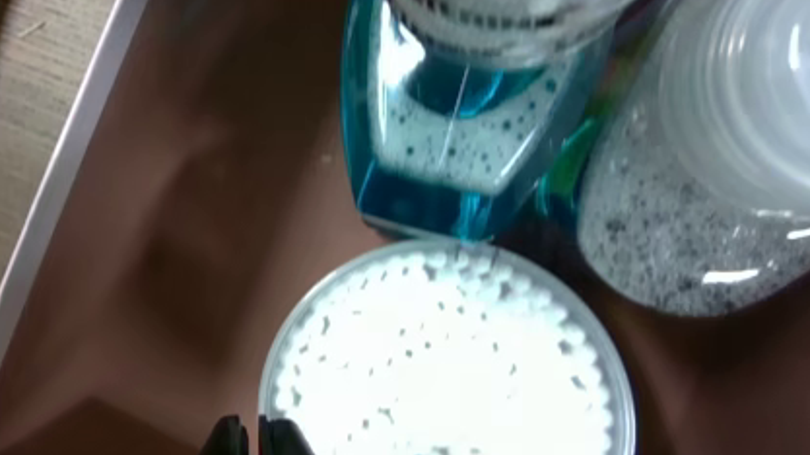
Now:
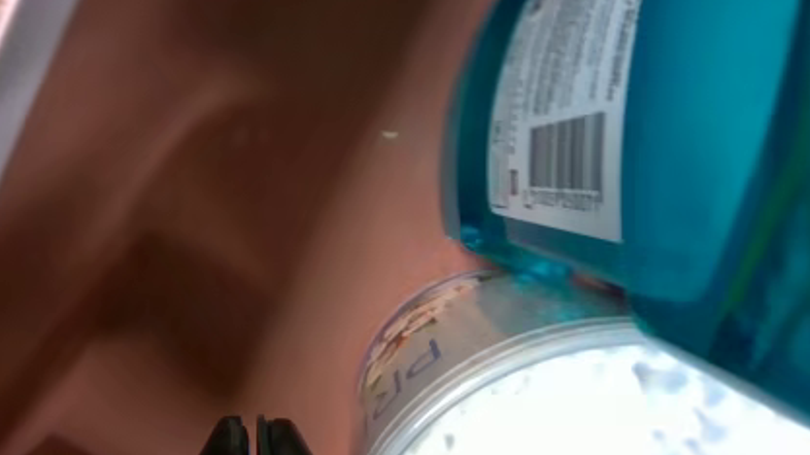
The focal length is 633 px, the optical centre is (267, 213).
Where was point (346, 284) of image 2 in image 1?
[302, 268]
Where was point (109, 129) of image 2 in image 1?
[127, 167]
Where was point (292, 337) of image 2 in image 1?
[265, 310]
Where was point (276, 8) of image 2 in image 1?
[241, 76]
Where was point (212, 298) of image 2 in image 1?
[206, 285]
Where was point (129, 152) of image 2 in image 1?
[141, 183]
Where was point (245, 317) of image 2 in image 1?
[231, 298]
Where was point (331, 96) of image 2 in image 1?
[283, 135]
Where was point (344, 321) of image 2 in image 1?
[302, 296]
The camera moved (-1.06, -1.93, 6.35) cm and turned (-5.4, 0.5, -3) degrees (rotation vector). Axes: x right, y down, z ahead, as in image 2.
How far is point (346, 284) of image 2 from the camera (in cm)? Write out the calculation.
In image 1: (302, 268)
Lens distortion: small
Corrected for the turn = (302, 268) rotated by (5.4, -0.5, 3) degrees = (295, 210)
Shift in y = 210 - 284 = -74 px
Pixels from centre = 210 - 213 = -3 px
Depth = (focal length * move down - pixels from centre * move ahead) / shift = (633 * (-1.93) - (-3) * 6.35) / (-74) = (-1221.69 - (-19.05)) / (-74) = -1202.64 / (-74) = 16.3 cm
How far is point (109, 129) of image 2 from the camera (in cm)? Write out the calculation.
In image 1: (127, 167)
Lens distortion: small
Corrected for the turn = (127, 167) rotated by (5.4, -0.5, 3) degrees = (124, 99)
Shift in y = 99 - 129 = -30 px
Pixels from centre = 99 - 213 = -114 px
Depth = (focal length * move down - pixels from centre * move ahead) / shift = (633 * (-1.93) - (-114) * 6.35) / (-30) = (-1221.69 - (-723.9)) / (-30) = -497.79 / (-30) = 16.6 cm
